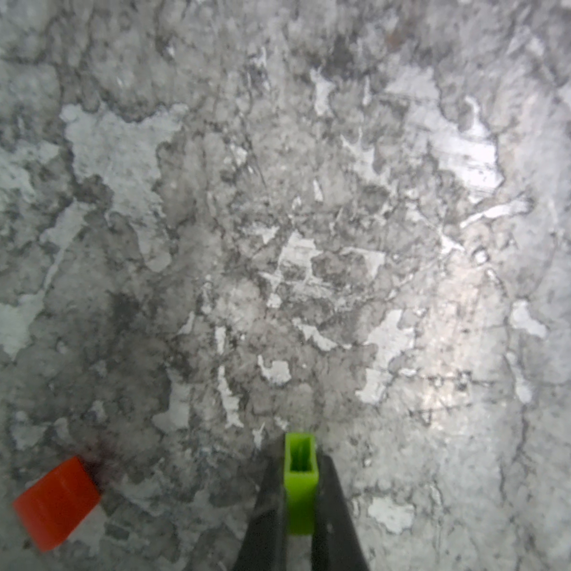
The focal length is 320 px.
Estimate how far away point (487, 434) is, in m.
0.091
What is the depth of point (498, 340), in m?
0.087
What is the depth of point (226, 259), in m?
0.089
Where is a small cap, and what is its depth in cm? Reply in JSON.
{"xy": [52, 506], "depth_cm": 8.7}
